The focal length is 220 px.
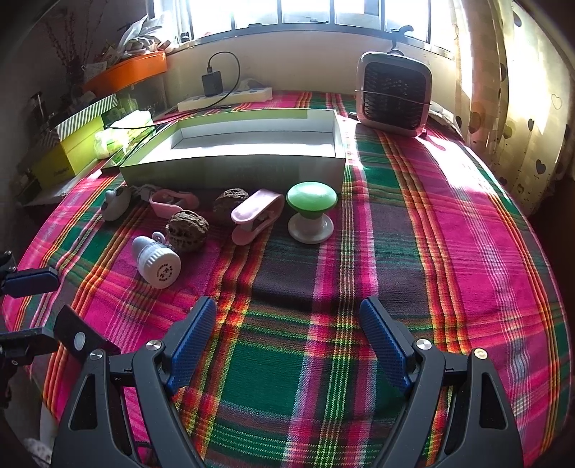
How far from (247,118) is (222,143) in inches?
2.04

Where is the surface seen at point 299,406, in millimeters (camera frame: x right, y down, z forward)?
(7, 80, 85)

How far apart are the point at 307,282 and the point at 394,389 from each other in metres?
0.082

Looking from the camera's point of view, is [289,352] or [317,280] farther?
[317,280]

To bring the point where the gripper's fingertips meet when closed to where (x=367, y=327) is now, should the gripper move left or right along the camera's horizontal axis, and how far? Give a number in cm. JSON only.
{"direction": "right", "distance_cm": 4.0}

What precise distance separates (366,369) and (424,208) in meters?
0.152

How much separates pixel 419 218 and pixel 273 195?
127 mm

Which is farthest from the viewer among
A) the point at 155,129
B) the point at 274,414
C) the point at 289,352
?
the point at 155,129

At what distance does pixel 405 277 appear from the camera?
5.09 inches

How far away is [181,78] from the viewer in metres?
0.511

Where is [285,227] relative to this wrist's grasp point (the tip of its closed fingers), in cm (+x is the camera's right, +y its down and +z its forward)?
(-0.1, -4.7, 3.6)

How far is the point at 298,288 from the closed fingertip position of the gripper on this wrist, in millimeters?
11

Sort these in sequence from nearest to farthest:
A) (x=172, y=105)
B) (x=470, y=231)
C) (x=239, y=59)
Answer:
(x=470, y=231), (x=239, y=59), (x=172, y=105)

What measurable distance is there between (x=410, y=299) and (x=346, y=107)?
0.433 metres

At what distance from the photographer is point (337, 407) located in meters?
0.083

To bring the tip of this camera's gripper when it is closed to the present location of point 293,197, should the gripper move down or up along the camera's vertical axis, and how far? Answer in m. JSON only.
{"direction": "up", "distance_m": 0.065}

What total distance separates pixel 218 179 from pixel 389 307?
174mm

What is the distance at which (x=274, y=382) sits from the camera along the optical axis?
95 millimetres

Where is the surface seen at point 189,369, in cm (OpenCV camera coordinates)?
(-3.8, 5.1, 7.1)

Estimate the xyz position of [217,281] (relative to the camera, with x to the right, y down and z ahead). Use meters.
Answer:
(-0.044, 0.025, 0.135)

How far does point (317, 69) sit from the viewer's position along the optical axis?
0.469m

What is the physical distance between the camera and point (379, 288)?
12.5cm

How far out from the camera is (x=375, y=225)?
163 mm

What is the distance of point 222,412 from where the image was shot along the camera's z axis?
83 millimetres

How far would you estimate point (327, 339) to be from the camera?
10.9 cm

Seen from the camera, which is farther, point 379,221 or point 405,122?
point 405,122

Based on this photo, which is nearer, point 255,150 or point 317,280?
point 317,280
